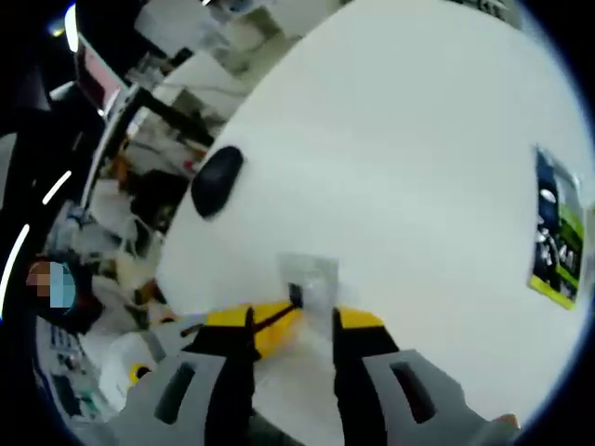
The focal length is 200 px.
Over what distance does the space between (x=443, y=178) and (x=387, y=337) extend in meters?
0.138

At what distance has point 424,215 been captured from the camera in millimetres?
134

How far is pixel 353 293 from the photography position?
0.144 meters

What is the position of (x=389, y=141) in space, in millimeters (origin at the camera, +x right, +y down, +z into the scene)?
(90, -78, 163)

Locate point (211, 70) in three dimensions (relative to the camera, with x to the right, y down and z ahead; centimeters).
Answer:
(-75.0, -136.9, 125.7)

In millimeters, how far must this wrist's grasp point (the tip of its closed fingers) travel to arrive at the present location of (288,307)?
40

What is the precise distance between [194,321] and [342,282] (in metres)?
0.139

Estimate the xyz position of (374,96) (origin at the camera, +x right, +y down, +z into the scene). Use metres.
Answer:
(0.093, -0.149, 0.184)

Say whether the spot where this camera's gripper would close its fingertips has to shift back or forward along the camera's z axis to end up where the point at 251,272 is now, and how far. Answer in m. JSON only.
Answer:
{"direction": "forward", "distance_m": 0.065}

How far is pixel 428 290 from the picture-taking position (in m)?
0.118

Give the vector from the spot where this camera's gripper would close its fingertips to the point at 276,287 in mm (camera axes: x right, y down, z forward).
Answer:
(-28, 5, 48)

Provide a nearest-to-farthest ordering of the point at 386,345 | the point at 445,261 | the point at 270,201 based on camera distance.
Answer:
the point at 386,345 → the point at 445,261 → the point at 270,201

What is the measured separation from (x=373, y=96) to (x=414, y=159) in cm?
10.0

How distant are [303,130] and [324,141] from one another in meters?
0.036

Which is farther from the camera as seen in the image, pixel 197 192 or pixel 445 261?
pixel 197 192

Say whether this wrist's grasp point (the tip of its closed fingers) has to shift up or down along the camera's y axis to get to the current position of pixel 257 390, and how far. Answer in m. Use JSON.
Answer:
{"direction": "down", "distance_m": 0.122}

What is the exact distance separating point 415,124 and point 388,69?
11.4 cm

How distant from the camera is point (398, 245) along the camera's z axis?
138 mm

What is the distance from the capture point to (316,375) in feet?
0.438

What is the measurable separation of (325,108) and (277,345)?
265 millimetres

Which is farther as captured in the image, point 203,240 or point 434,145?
point 203,240

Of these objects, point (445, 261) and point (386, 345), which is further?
point (445, 261)

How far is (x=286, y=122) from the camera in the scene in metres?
0.232

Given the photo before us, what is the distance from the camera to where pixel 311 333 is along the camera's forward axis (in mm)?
149

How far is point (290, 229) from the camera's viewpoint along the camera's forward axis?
0.186 meters

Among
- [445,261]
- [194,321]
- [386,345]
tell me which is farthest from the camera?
[194,321]

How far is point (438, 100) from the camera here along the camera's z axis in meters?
0.145
